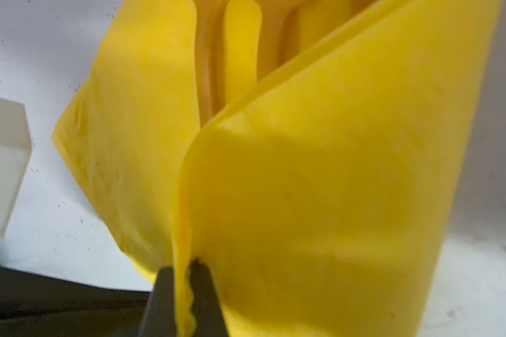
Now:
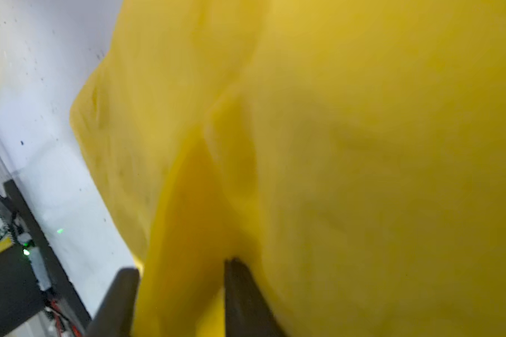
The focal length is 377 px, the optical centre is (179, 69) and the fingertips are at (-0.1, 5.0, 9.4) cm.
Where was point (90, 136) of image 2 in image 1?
[70, 142]
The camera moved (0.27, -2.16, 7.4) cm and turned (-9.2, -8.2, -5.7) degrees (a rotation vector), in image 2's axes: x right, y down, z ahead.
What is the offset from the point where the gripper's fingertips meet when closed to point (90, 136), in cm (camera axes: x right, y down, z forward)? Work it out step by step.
Same point in image 1: (70, 142)
Lens distortion: small
Without the rotation = (70, 142) rotated by (9.2, 8.2, 5.7) degrees = (124, 71)
Shift in y = 71 - 136 = -65 px
Pixels from centre = 71 - 69 = 2 px
Depth = (focal length * move down - pixels from centre * move ahead) / shift = (377 * (-2.16) - 2 * 7.4) / (-65) = (-814.32 - 14.8) / (-65) = -829.12 / (-65) = 12.8 cm
Right of the camera = (x - centre x) * depth / focal length = (90 - 179) * 12.8 / 377 = -3.0 cm
Down from the camera = (y - centre y) * depth / focal length = (136 - 69) * 12.8 / 377 = 2.3 cm
Offset = (right, down, depth) - fingertips = (-3.0, 2.3, 12.8) - (-0.1, 5.0, 9.4) = (-2.9, -2.7, 3.4) cm
Would the fingertips close on that exact spot? no
